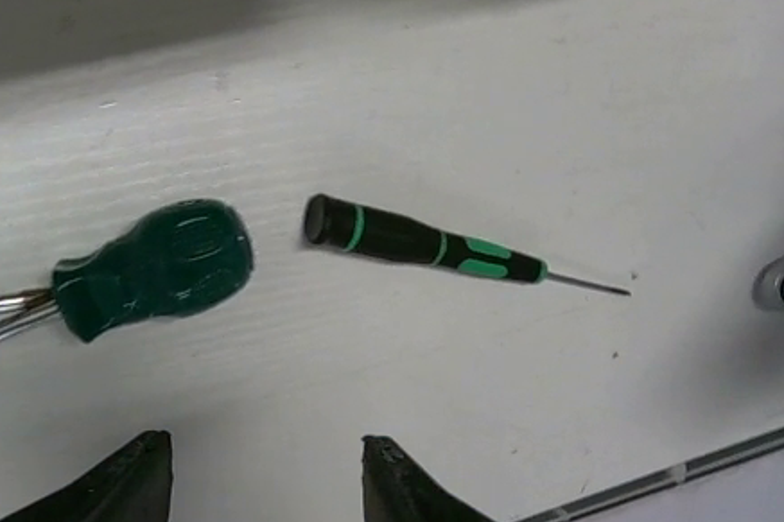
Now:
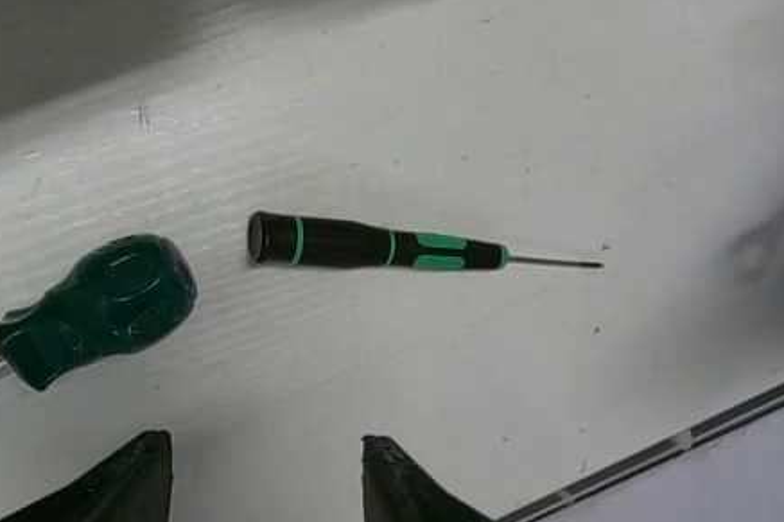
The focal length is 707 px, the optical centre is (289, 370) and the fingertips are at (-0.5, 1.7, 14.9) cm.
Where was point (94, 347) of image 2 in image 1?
[147, 305]
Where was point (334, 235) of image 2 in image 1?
[389, 228]
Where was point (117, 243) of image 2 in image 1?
[184, 204]
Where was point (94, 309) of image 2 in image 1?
[154, 267]
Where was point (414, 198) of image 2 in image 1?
[467, 203]
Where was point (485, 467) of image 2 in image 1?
[492, 475]
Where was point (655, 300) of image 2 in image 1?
[672, 333]
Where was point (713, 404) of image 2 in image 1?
[710, 441]
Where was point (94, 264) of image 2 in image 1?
[158, 222]
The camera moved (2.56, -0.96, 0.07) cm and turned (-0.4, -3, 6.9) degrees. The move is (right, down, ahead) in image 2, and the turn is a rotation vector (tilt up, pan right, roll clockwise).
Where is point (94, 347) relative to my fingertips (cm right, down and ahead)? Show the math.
In image 1: (147, 305)
Lens distortion: small
With the camera's turn undone = (147, 305) rotated by (0.4, 3, -6.9) degrees = (178, 316)
Shift in x = 178 - 94 = 84 px
Pixels from centre = 178 - 289 = -111 px
Depth = (focal length · move right - pixels from centre · move ahead) / shift = (707 · 2.56 - (-111) · 0.07) / 84 = (1809.92 - (-7.77)) / 84 = 1817.69 / 84 = 21.6 cm
Right of the camera = (x - centre x) · depth / focal length = (94 - 289) · 21.6 / 707 = -6.0 cm
Down from the camera = (y - centre y) · depth / focal length = (347 - 370) · 21.6 / 707 = -0.7 cm
From the fingertips = (right, down, depth) - fingertips = (-6.0, -0.7, 21.6) - (-0.5, 1.7, 14.9) = (-5.5, -2.4, 6.7) cm
Between the fingers? no
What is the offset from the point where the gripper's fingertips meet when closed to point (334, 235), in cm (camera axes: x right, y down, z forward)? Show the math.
In image 1: (389, 228)
Lens distortion: small
With the camera's turn undone = (389, 228) rotated by (0.4, 3, -6.9) degrees = (409, 208)
Shift in x = 409 - 334 = 75 px
Pixels from centre = 409 - 289 = 120 px
Depth = (focal length · move right - pixels from centre · move ahead) / shift = (707 · 2.56 - 120 · 0.07) / 75 = (1809.92 - 8.4) / 75 = 1801.52 / 75 = 24.0 cm
Right of the camera = (x - centre x) · depth / focal length = (334 - 289) · 24.0 / 707 = 1.5 cm
Down from the camera = (y - centre y) · depth / focal length = (235 - 370) · 24.0 / 707 = -4.6 cm
From the fingertips = (right, down, depth) - fingertips = (1.5, -4.6, 24.0) - (-0.5, 1.7, 14.9) = (2.0, -6.3, 9.1) cm
Between the fingers? no
